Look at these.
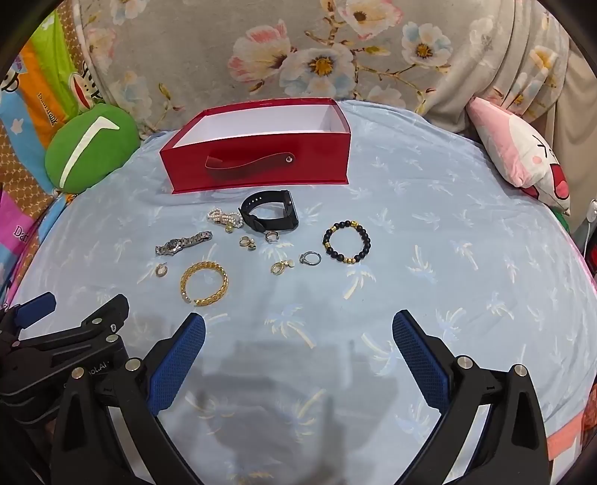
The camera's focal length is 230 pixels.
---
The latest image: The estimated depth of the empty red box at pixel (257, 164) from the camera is 33.3 cm.
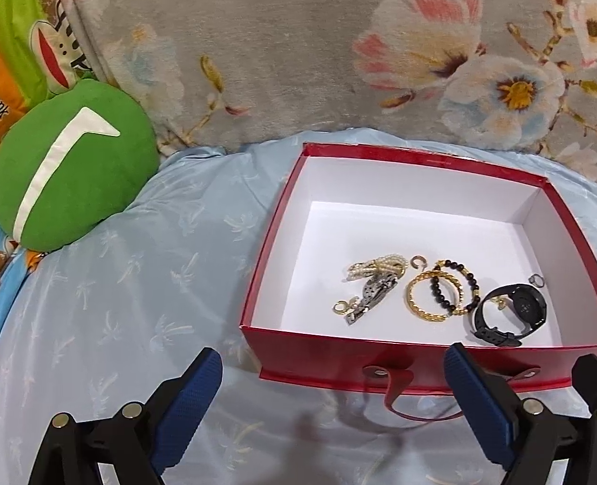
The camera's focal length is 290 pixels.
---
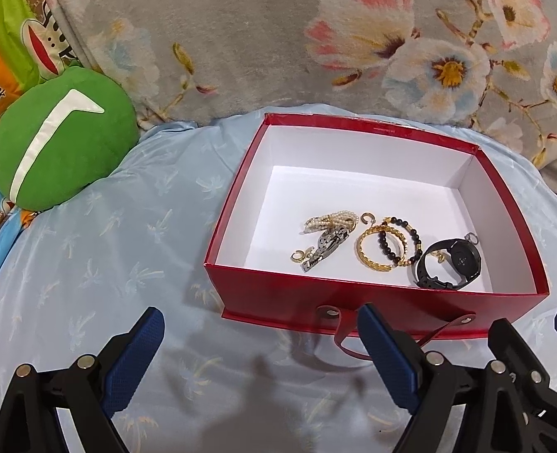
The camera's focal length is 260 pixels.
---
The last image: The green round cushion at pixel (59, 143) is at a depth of 33.9 cm.
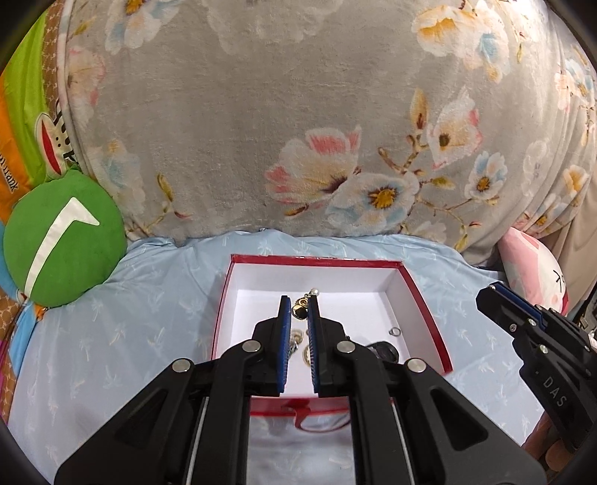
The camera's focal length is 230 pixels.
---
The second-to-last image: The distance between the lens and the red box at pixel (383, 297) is 16.3 cm.
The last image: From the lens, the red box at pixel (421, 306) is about 34.8 cm away.
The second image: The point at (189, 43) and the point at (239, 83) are 11.0 cm apart.
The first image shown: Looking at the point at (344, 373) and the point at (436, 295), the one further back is the point at (436, 295).
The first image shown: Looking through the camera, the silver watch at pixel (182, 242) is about 29.0 cm away.
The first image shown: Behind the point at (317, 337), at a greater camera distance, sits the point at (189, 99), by 33.2 cm.
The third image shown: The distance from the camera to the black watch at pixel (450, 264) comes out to 26.3 cm.
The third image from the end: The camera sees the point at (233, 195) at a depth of 41.2 cm.
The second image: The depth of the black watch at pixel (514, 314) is 24.9 cm.
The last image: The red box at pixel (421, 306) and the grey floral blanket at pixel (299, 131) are 37.2 cm apart.
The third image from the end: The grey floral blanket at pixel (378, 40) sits 32.0 cm from the camera.
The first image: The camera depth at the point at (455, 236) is 29.1 cm.
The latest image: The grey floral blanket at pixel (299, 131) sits 36.5 cm from the camera.
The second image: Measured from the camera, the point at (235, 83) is 41.1 cm away.
